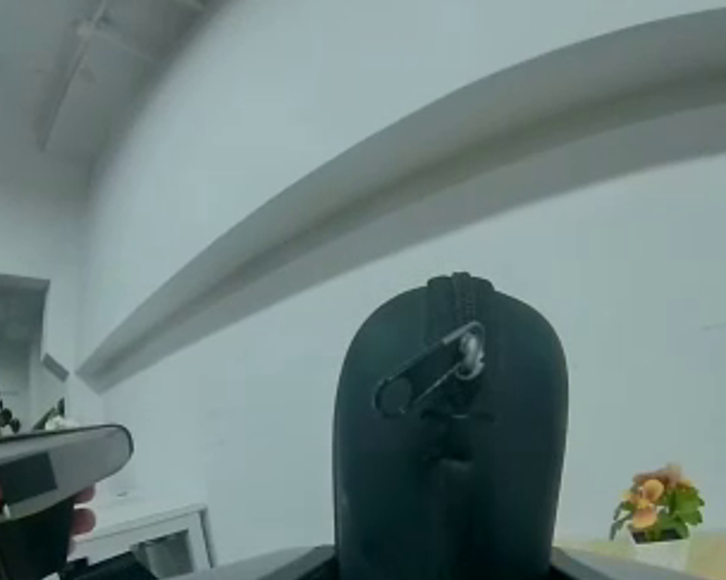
Of the two, the spot at pixel 696,311 and the spot at pixel 354,39, which one is farther back?
[A] the spot at pixel 354,39
[B] the spot at pixel 696,311
Answer: [A]
Please give distance of the spot at pixel 669,120 from the spot at pixel 696,311.
[A] 18.7 cm
[B] 33.0 cm
Answer: [B]
How far is the spot at pixel 182,399 away from the spot at pixel 144,189?
[A] 514.0 cm
[B] 87.3 cm
[C] 157.7 cm
[D] 284.7 cm
Answer: [B]
For this image, determine the depth of the spot at pixel 383,199.
[A] 80.7 cm
[B] 44.2 cm
Answer: [A]
Which of the spot at pixel 182,399 and the spot at pixel 669,120 is at the front, depth-wise?
[A] the spot at pixel 669,120
[B] the spot at pixel 182,399
Answer: [A]
What is the Euclidean distance between the spot at pixel 383,199 and the spot at pixel 354,39?
[A] 25.7 cm
[B] 37.0 cm
Answer: [B]
depth of the spot at pixel 199,206
[A] 323.5 cm
[B] 60.4 cm
[C] 184.9 cm
[D] 105.6 cm
Answer: [D]
